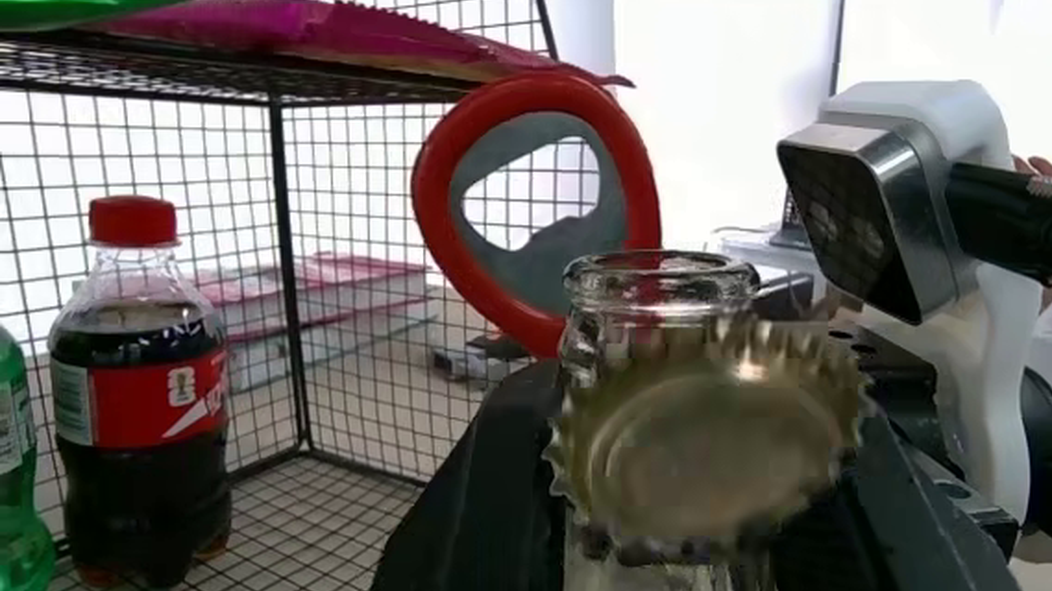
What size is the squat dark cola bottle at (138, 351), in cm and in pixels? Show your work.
True size ≈ 15.2 cm
Opposite edges: (134, 196), (144, 576)
Size in the image = √((144 − 134)² + (576 − 196)²) = 380 px
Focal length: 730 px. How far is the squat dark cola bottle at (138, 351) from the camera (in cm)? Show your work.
Depth = focal length × true size / size in the image = 730 × 15.2 / 380 = 29.2 cm
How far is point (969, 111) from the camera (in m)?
0.13
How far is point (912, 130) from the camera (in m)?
0.13
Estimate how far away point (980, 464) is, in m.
0.15
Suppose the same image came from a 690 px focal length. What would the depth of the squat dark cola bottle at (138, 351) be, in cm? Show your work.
Depth = focal length × true size / size in the image = 690 × 15.2 / 380 = 27.6 cm
